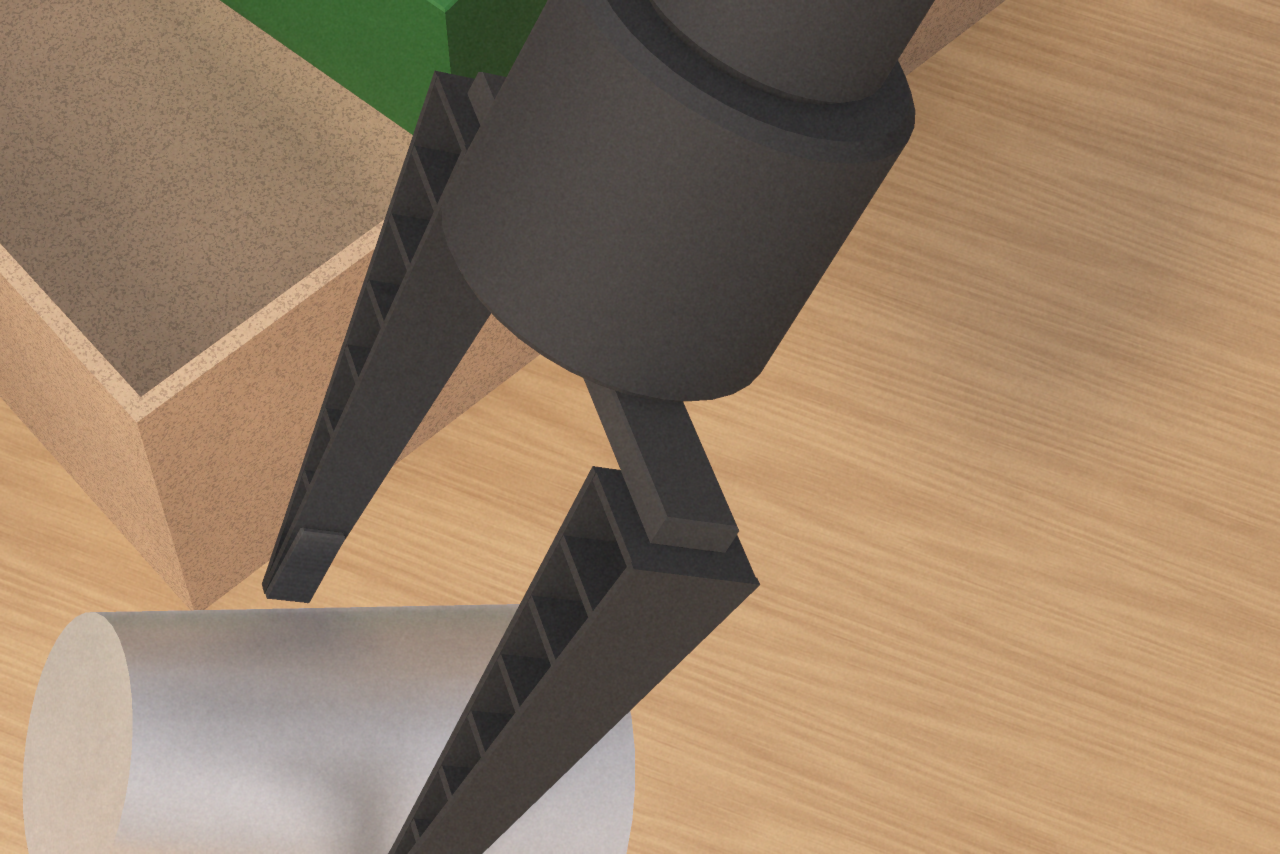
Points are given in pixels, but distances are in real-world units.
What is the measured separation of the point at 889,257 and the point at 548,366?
0.110 m

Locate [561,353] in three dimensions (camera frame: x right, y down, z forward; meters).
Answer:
(-0.013, -0.012, 0.506)

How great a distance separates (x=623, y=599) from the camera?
496 millimetres

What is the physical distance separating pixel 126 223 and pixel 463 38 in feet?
0.411

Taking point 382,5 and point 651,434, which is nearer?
point 651,434

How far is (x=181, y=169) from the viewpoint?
0.974 metres

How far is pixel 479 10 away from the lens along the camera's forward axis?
918 mm

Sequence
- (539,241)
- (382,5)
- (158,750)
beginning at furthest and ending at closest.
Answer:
(382,5)
(158,750)
(539,241)

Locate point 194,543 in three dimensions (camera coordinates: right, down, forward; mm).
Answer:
(-123, 32, 874)

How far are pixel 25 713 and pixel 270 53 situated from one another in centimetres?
23.0

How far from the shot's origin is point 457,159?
22.87 inches

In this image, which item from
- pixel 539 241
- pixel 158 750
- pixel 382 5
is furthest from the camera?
pixel 382 5

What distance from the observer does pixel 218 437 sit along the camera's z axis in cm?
83.9

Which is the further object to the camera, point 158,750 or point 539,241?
point 158,750

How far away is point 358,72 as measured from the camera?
0.972m

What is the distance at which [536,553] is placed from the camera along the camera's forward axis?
3.009 feet

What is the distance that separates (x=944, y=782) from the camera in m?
0.884

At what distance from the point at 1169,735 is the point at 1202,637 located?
32 mm

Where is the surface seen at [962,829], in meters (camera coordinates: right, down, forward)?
(0.090, 0.112, 0.878)

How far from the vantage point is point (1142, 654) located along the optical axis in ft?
2.961

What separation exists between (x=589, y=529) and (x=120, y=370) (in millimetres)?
454

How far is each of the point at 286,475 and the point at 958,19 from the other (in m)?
0.266
